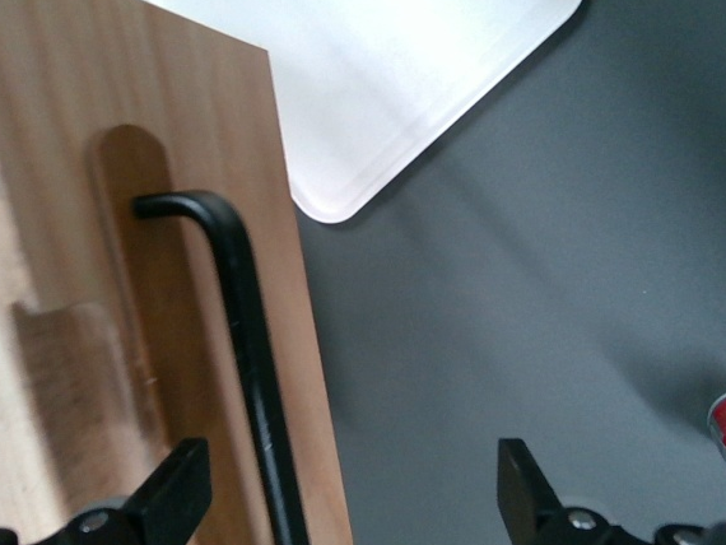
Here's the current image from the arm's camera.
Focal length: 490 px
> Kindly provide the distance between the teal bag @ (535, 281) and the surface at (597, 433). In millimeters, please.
not in the image
> Locate a handle and estimate the distance from the camera (millimeters).
(252, 357), 143 millimetres
